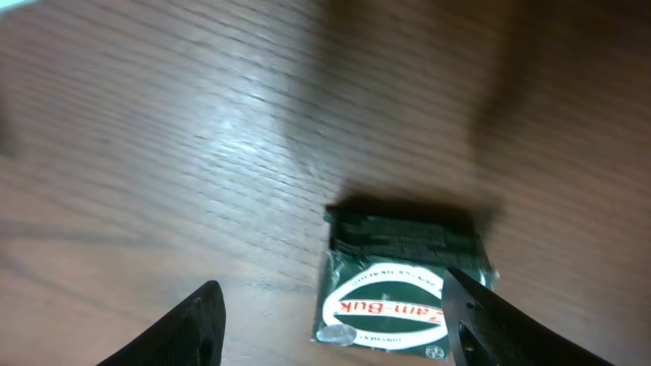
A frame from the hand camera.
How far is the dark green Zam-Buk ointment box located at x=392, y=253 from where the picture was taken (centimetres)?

12.1 centimetres

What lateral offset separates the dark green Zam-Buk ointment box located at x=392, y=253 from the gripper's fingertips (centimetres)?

right: 2.5 centimetres

